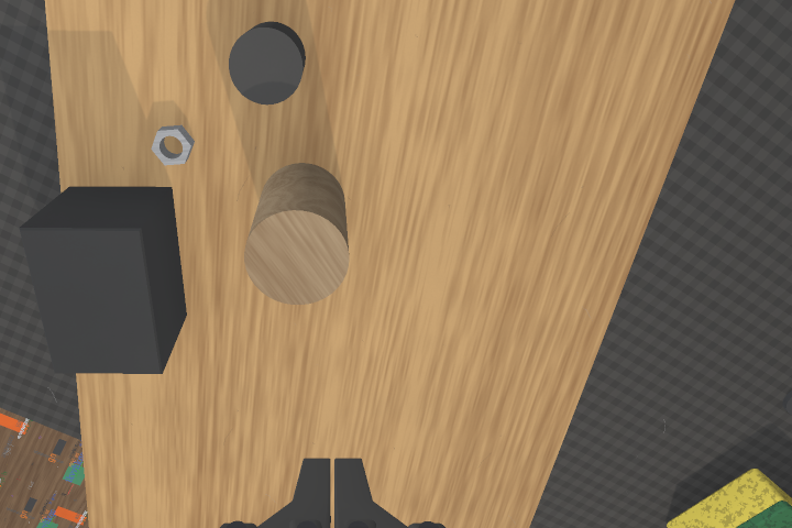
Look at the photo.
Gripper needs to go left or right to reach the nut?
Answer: Left.
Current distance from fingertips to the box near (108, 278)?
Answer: 0.142 meters.
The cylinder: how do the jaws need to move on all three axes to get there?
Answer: Left 0.013 meters, up 0.029 meters, forward 0.098 meters.
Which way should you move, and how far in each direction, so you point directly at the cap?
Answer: Left 0.025 meters, up 0.088 meters.
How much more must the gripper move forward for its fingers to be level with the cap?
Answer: 0.130 meters.
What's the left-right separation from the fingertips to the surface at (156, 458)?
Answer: Left 0.108 meters.
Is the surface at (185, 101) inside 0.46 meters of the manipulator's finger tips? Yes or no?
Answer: Yes.
